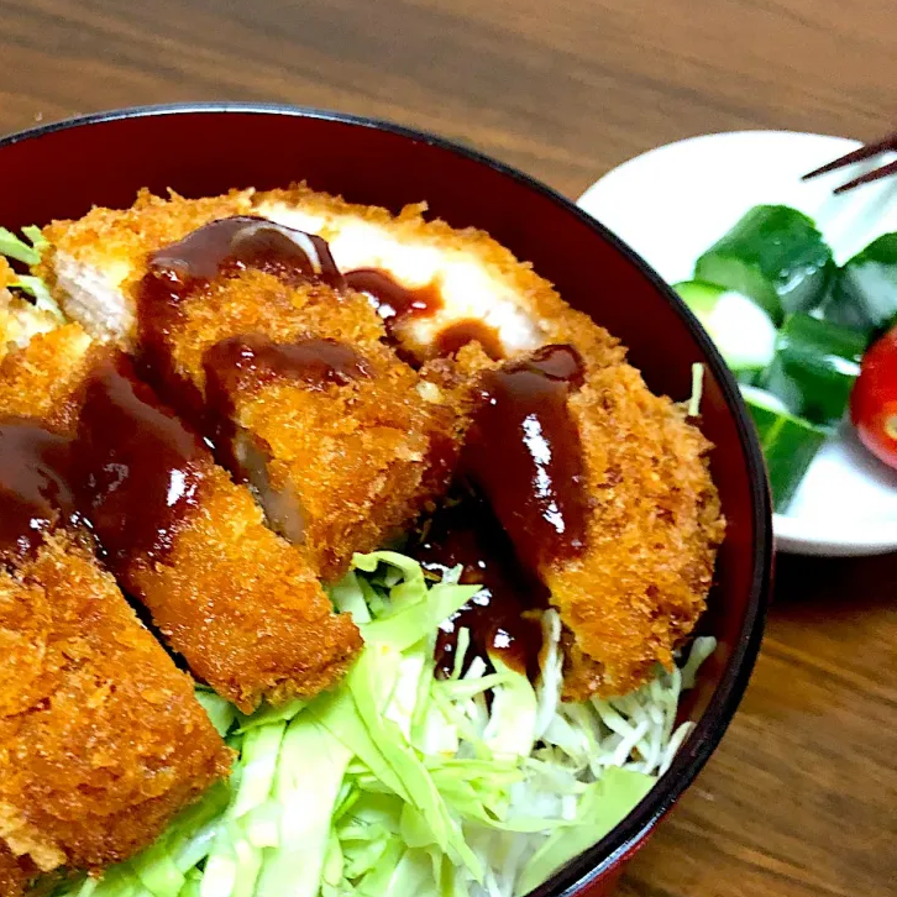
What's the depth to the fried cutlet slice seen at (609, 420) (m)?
0.25
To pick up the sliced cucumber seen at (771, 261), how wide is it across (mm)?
24
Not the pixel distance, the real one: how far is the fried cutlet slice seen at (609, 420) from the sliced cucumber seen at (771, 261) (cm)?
9
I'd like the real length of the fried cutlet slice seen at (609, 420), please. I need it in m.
0.08
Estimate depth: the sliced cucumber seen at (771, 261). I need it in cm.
31
